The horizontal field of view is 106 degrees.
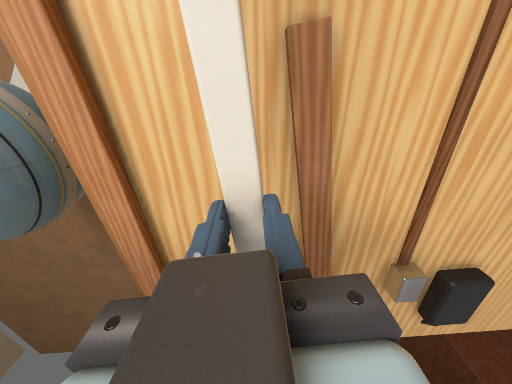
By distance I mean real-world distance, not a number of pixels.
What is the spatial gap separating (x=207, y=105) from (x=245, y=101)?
0.02m

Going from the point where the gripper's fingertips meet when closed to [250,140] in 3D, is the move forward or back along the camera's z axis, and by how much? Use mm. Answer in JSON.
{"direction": "back", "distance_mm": 33}

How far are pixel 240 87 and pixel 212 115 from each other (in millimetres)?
23

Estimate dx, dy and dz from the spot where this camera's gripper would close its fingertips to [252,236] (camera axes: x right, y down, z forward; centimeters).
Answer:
(0.5, 2.1, 0.3)

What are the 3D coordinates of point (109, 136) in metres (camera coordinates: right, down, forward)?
(-0.241, -0.091, 0.320)

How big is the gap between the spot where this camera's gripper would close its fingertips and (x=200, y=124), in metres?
0.23

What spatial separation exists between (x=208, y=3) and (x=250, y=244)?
0.15 metres

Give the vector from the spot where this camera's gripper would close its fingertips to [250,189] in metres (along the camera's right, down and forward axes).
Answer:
(0.004, -0.018, -0.017)

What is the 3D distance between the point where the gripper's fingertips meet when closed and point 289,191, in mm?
242

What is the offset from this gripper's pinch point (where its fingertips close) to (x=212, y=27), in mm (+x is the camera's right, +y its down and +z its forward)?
(-14, -99, -60)

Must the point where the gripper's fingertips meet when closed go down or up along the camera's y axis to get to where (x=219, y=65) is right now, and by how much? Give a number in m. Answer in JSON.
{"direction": "up", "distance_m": 0.084}

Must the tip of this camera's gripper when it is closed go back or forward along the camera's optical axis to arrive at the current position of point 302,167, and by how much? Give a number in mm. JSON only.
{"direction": "forward", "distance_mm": 188}

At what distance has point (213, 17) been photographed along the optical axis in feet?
0.32

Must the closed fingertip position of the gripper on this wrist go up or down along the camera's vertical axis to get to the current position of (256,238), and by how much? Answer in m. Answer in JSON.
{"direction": "down", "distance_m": 0.023}

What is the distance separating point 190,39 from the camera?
0.10 meters

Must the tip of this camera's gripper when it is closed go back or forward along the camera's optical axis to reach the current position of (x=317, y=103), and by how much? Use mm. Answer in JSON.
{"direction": "forward", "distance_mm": 140}

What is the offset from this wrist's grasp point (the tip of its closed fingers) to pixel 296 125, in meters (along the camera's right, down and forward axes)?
(0.073, -0.123, 0.154)

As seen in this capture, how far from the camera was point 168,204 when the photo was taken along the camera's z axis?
39.3 centimetres

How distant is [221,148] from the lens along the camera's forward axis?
126mm

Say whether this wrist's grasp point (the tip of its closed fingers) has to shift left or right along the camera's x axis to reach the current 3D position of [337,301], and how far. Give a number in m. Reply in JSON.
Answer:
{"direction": "right", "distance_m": 0.033}
